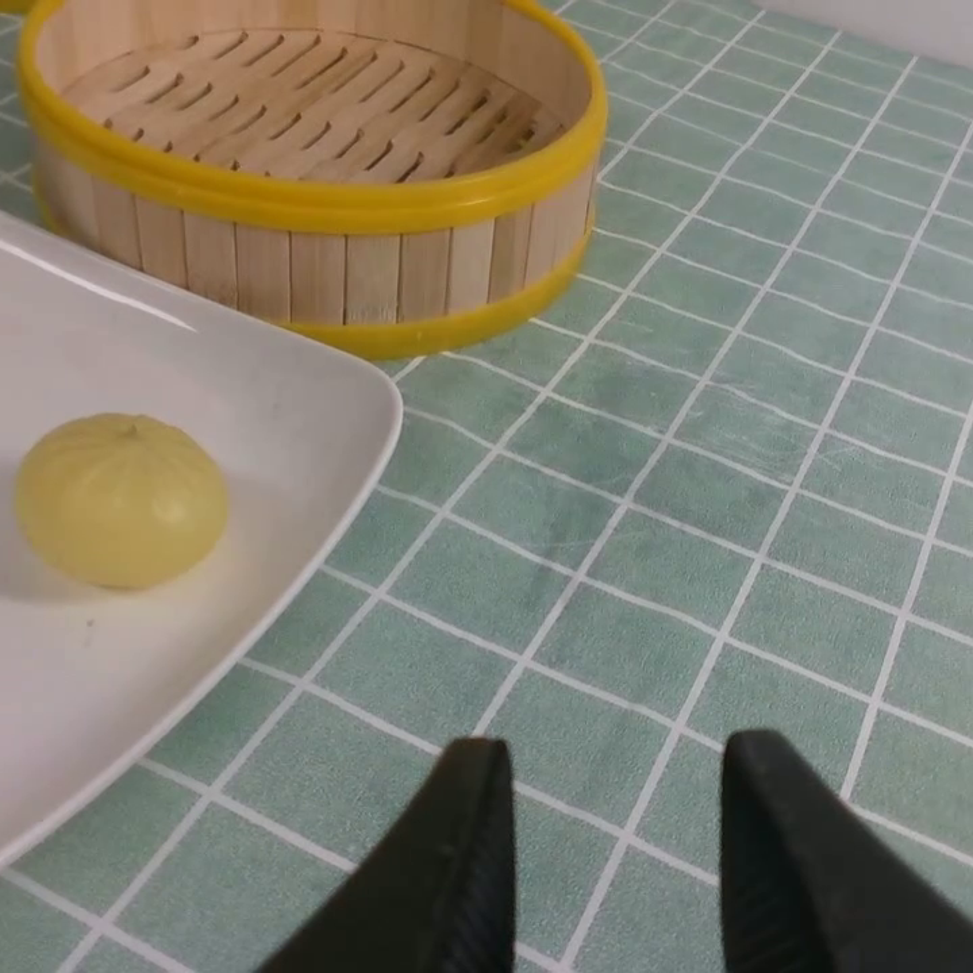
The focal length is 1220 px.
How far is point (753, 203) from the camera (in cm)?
57.5
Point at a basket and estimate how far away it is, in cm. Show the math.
Pixel: (315, 153)
Endpoints: (33, 179), (593, 179)
Size in pixels = 593 - 33 = 560 px
Actual size: about 20.5 cm
Distance = focal length * actual size / size in pixels = 1220 * 20.5 / 560 = 44.7 cm
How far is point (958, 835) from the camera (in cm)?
33.1
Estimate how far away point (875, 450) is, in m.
0.450
